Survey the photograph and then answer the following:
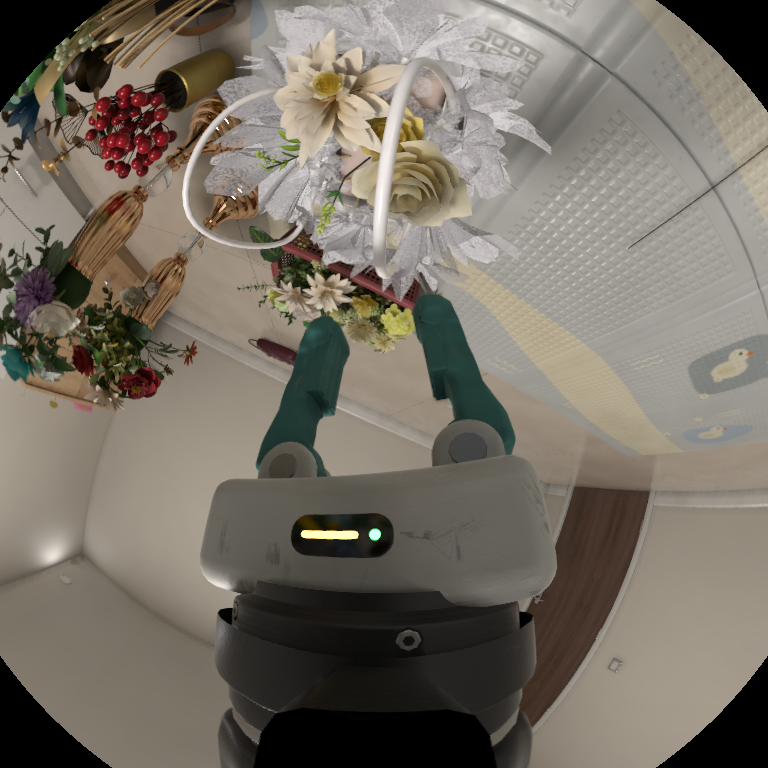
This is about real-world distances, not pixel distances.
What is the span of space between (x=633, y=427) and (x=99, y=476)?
11.393 feet

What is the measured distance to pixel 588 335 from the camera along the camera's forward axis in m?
0.459

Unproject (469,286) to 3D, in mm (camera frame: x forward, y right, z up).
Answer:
(506, 164, 187)

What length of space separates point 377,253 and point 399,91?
84 millimetres

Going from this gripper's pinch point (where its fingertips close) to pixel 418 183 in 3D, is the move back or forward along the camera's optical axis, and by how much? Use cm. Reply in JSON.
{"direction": "forward", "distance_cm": 3.3}

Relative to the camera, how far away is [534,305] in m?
0.468

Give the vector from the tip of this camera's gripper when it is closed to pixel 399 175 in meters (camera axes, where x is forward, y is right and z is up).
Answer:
(0.043, 0.013, 0.124)

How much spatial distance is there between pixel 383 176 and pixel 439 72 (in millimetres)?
105

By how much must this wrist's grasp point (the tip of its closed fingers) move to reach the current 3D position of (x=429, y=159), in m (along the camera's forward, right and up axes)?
(0.034, 0.034, 0.134)

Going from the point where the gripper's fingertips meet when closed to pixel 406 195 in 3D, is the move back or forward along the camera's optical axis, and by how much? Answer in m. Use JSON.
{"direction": "forward", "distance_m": 0.053}

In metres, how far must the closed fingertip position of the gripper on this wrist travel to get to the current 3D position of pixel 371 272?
0.436

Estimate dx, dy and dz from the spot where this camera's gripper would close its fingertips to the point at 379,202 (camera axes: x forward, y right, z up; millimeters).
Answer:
(-13, 0, 55)

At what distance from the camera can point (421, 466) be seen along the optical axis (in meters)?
2.118

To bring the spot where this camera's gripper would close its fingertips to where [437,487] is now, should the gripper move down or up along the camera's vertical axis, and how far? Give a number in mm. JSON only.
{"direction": "down", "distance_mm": 42}

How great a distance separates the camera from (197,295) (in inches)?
48.06

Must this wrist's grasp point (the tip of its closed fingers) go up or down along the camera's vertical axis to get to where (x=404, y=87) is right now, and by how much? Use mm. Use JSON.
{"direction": "up", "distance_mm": 103}

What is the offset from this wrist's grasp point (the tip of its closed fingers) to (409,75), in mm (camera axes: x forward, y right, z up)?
(-49, 13, 112)

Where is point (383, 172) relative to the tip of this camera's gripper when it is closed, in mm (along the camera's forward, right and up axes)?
(-24, 2, 65)

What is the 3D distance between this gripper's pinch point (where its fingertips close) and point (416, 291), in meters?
0.411

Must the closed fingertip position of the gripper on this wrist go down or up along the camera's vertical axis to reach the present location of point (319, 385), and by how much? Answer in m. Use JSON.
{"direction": "down", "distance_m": 0.025}
